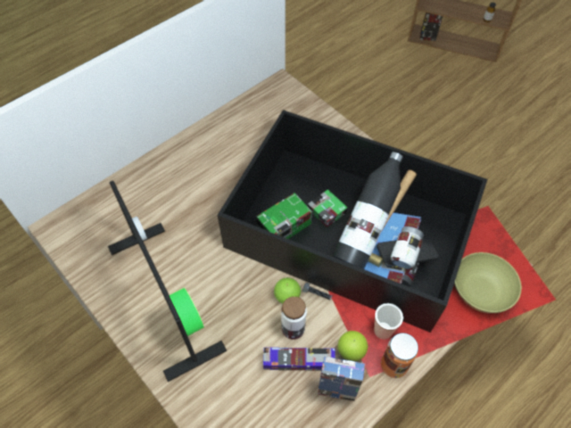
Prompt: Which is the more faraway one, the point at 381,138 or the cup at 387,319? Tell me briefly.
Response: The point at 381,138 lies farther out.

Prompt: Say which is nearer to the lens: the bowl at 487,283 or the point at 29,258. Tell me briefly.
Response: It looks like the bowl at 487,283 is nearer.

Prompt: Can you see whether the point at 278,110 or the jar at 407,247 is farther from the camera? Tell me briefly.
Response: The point at 278,110, it's more distant.

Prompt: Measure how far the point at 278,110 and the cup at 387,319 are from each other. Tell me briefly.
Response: 0.80 m or so.

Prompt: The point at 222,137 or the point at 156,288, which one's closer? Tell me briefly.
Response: Pretty sure it's the point at 156,288.

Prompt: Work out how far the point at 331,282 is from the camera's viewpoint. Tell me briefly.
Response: Approximately 1.44 m.

